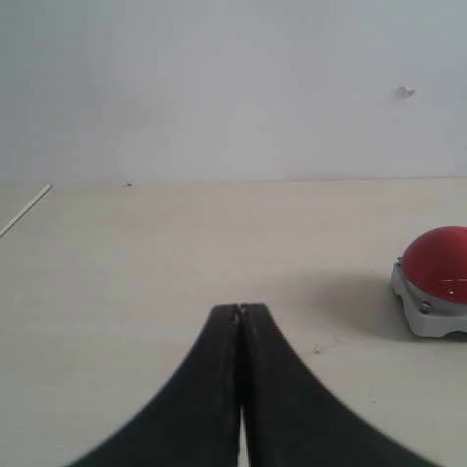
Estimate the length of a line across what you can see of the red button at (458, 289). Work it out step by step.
Physical size: about 8.7 cm
Edges: (456, 332), (461, 227)
Size in the image = sqrt((461 - 456)^2 + (332 - 227)^2) = 105 px
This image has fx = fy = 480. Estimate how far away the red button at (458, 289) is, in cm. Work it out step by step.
Distance = focal length * physical size / size in the image = 480 * 8.7 / 105 = 39.8 cm
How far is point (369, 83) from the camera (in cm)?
62.0
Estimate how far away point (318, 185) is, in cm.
68.3
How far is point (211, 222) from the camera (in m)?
0.60
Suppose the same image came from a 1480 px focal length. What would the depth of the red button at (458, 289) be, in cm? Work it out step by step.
Distance = focal length * physical size / size in the image = 1480 * 8.7 / 105 = 122.6 cm
